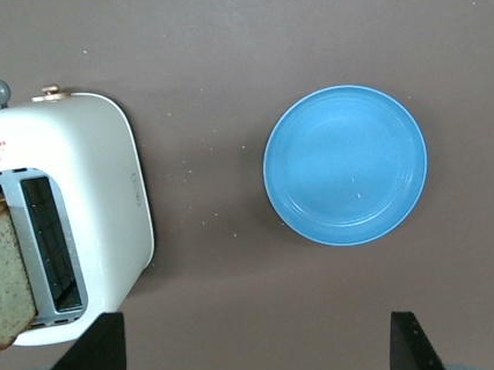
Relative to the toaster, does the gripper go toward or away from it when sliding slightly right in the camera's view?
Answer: away from
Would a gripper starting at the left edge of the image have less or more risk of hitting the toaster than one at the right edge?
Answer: more
